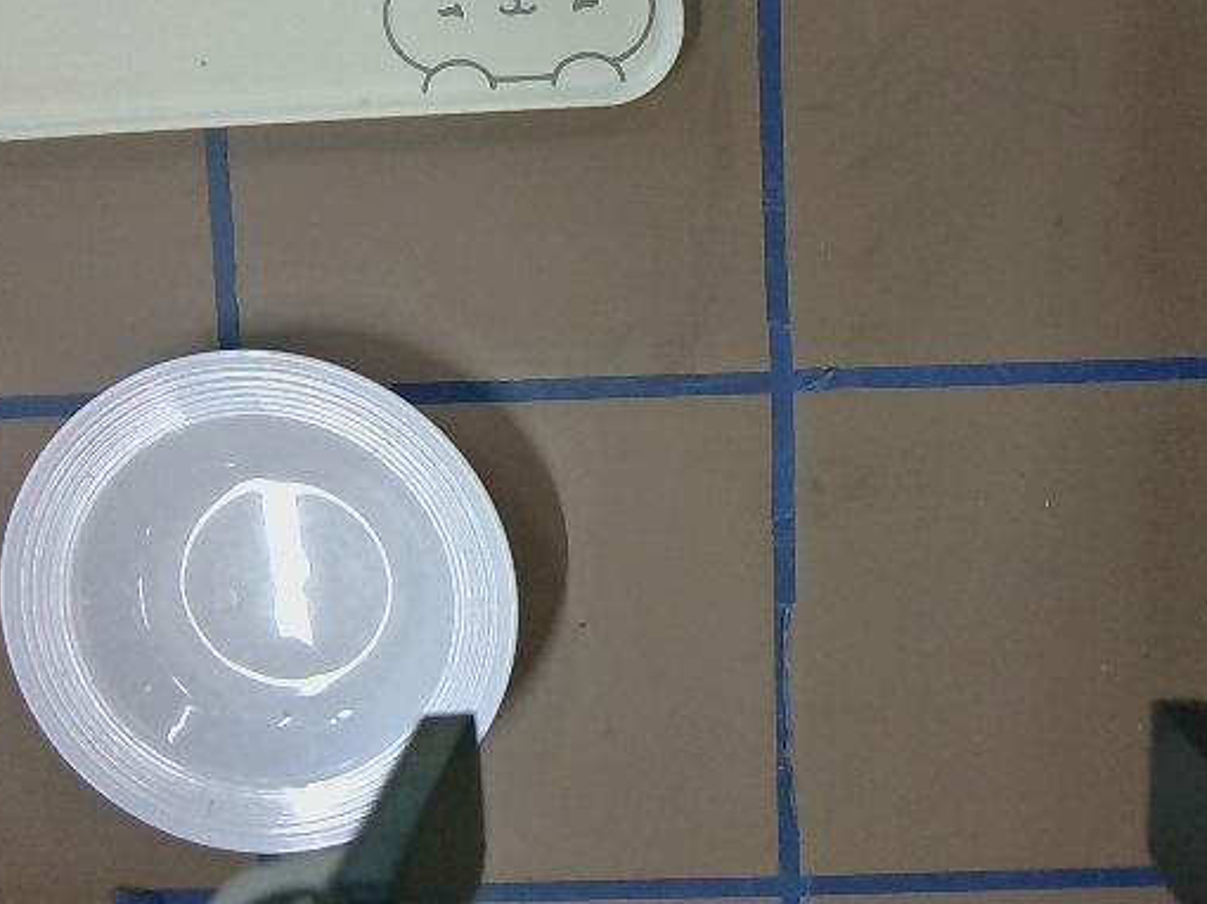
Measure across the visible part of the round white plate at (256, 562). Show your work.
True size: about 22.2 cm
Opposite edges: (57, 745), (448, 442)
Size in the image = sqrt((448 - 57)^2 + (745 - 442)^2) = 495 px
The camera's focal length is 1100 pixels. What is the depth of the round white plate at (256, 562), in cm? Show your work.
Depth = focal length * true size / size in the image = 1100 * 22.2 / 495 = 49.3 cm
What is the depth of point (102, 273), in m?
0.491
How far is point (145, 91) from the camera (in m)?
0.479
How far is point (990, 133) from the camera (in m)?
0.480
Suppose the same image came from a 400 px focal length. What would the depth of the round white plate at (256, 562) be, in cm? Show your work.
Depth = focal length * true size / size in the image = 400 * 22.2 / 495 = 17.9 cm
